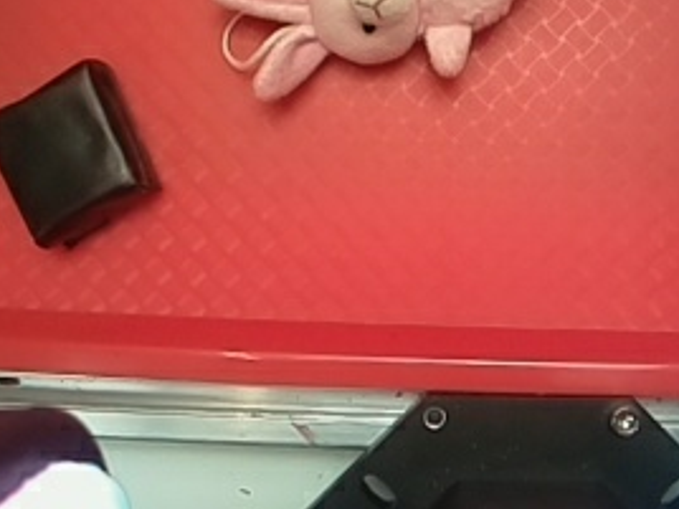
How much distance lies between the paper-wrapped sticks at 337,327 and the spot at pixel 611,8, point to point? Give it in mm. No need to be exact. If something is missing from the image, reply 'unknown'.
unknown

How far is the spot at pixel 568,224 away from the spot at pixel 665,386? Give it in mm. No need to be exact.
60 mm

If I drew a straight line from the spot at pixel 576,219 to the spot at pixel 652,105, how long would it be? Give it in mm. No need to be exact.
47 mm

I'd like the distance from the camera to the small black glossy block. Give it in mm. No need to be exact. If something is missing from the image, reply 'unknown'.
265 mm

